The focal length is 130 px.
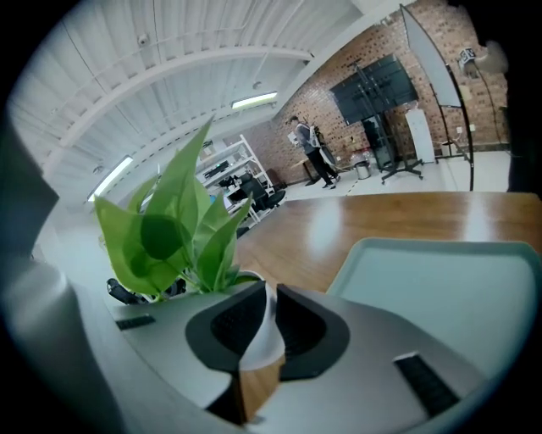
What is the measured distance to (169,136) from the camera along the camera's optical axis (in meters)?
2.154

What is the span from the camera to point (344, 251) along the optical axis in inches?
9.93

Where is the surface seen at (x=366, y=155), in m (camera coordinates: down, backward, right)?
(-1.167, -2.024, 1.864)

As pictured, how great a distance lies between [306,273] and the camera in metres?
0.262

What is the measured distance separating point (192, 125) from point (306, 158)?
332.2cm

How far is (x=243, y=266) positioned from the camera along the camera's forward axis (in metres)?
0.414

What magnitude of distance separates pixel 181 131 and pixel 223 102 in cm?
118.2

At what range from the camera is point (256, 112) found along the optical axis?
3265 millimetres

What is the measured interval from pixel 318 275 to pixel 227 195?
2546 millimetres

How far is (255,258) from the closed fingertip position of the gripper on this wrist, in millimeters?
336

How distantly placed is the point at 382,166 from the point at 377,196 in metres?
2.519

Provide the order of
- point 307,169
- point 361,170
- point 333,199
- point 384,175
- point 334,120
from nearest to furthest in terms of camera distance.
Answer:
1. point 333,199
2. point 384,175
3. point 361,170
4. point 334,120
5. point 307,169

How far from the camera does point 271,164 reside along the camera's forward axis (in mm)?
5497

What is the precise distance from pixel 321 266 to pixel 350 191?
87.06 inches

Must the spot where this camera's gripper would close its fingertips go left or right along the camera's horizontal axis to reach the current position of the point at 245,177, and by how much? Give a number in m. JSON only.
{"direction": "left", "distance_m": 0.510}

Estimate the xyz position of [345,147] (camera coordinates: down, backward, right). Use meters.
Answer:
(-1.450, -2.307, 1.578)

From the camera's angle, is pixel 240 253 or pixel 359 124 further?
pixel 359 124

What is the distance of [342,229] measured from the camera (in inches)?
12.26

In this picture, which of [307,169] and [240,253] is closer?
[240,253]

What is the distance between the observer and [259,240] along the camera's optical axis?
52.7 cm

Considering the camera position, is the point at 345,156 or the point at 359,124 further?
the point at 345,156

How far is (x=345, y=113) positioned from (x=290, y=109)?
7.320 ft

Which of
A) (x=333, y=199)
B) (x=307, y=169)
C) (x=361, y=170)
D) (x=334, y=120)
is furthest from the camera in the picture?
(x=307, y=169)

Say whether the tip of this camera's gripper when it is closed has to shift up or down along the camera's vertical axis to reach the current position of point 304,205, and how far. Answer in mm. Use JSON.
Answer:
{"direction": "up", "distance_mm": 99}

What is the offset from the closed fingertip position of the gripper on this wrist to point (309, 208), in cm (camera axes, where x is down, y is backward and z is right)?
(-8.4, -42.2, 17.1)

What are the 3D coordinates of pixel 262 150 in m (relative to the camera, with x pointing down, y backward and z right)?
(-2.883, -5.321, -0.345)

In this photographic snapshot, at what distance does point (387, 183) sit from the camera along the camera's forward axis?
151.7cm
